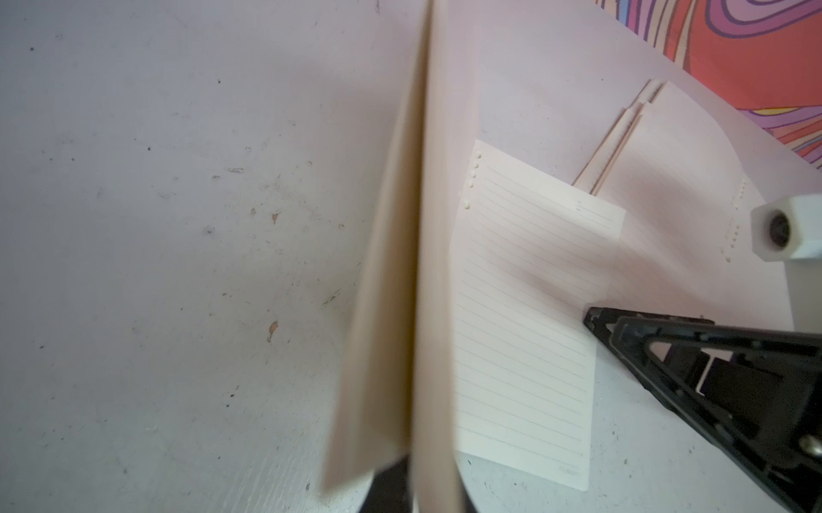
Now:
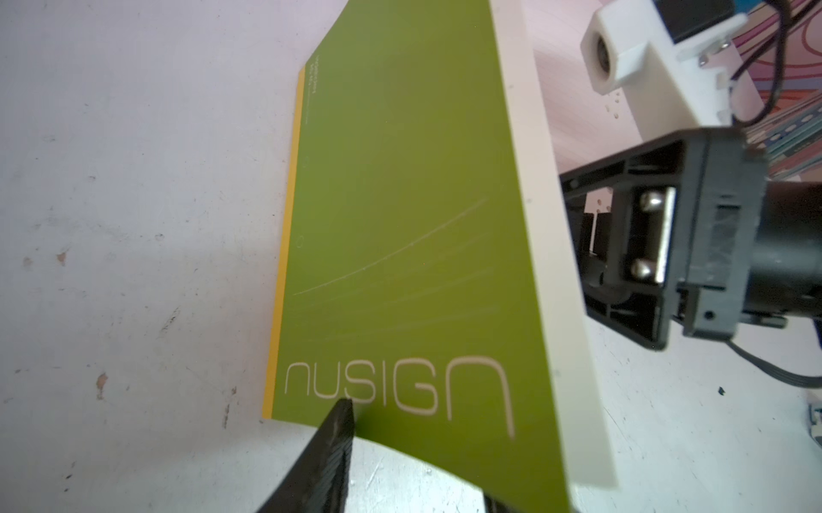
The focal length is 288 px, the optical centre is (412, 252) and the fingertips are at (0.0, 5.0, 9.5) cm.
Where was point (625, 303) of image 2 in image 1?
[788, 470]
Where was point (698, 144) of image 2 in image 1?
out of view
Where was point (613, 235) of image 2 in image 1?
[778, 402]
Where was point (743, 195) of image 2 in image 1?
out of view
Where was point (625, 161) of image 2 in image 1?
[818, 348]
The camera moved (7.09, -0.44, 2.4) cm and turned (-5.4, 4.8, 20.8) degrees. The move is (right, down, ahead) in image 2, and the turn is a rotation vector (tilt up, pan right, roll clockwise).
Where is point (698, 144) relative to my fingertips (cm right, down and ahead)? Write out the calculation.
Same point in image 1: out of view, so can't triangulate
Estimated depth ~ 8.9 cm
Right of the camera ~ 8.9 cm
Down from the camera ~ -3.2 cm
From the fingertips = (right, down, depth) - fingertips = (8.9, -3.2, 8.9) - (0.0, 5.0, 9.5) = (8.9, -8.2, -0.6) cm
Would the fingertips close on that exact spot? no
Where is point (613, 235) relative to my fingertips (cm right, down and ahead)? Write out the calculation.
Same point in image 1: (778, 402)
Lens distortion: small
With the camera's turn undone = (778, 402) rotated by (5.4, -4.8, -20.8) degrees = (735, 240)
Shift in x = 735 - 613 = 122 px
Pixels from centre = 735 - 412 = 323 px
Depth = (focal length * move right - pixels from centre * move ahead) / shift = (288 * 7.09 - 323 * 2.4) / 122 = (2041.92 - 775.2) / 122 = 1266.72 / 122 = 10.4 cm
Right of the camera = (x - centre x) * depth / focal length = (613 - 412) * 10.4 / 288 = 7.3 cm
Down from the camera = (y - centre y) * depth / focal length = (235 - 252) * 10.4 / 288 = -0.6 cm
From the fingertips = (right, down, depth) - fingertips = (7.3, -0.6, 10.4) - (0.0, 5.0, 9.5) = (7.3, -5.6, 0.9) cm
Would the fingertips close on that exact spot? no
